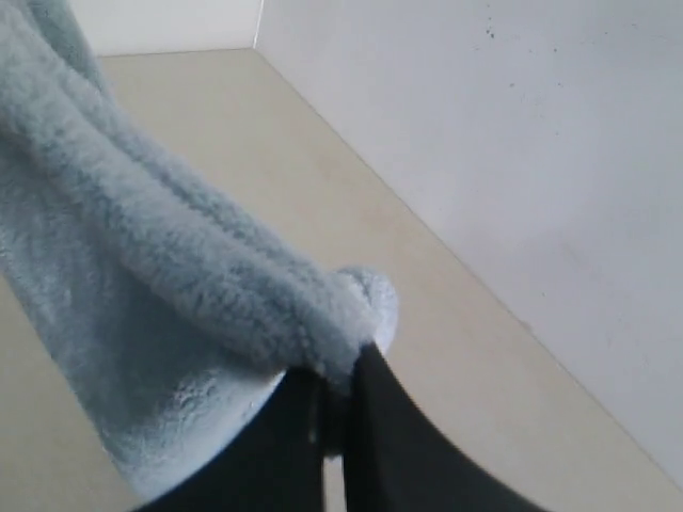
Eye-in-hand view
I'd like the distance from the camera to the wall at (534, 160).
Approximately 0.71m.
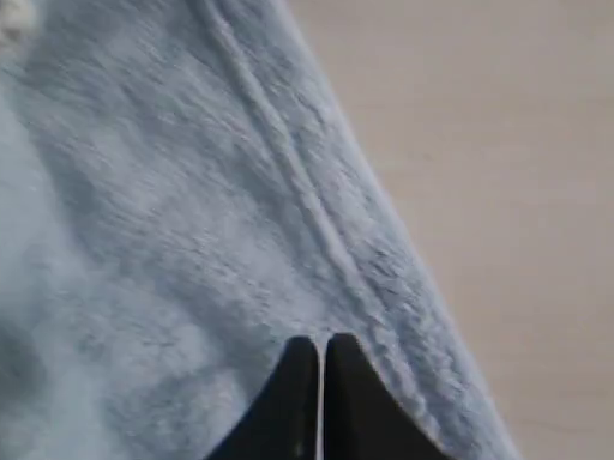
I'd like the distance from the camera to point (354, 446).
Approximately 0.08m.
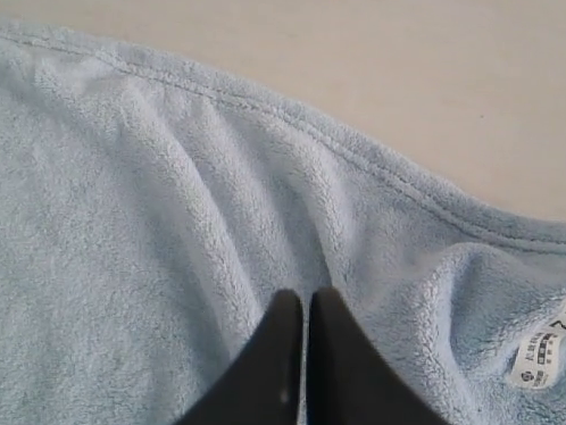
I'd like the distance from the camera to the towel at (121, 215).
Approximately 0.33m.
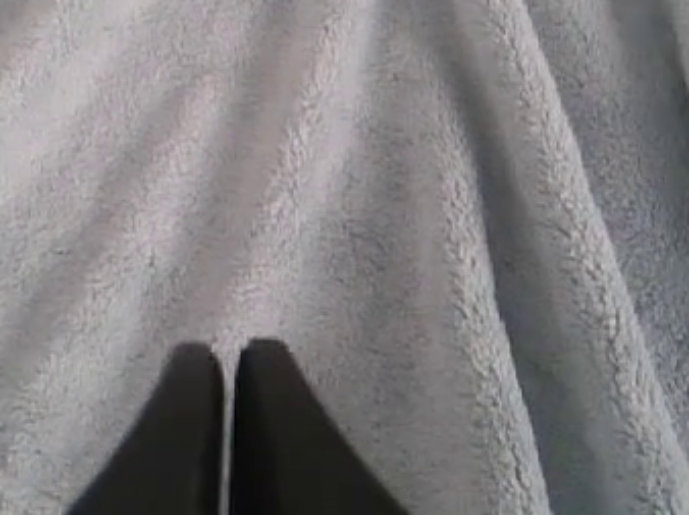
I'd like the distance from the camera to point (598, 363).
Approximately 0.29m.
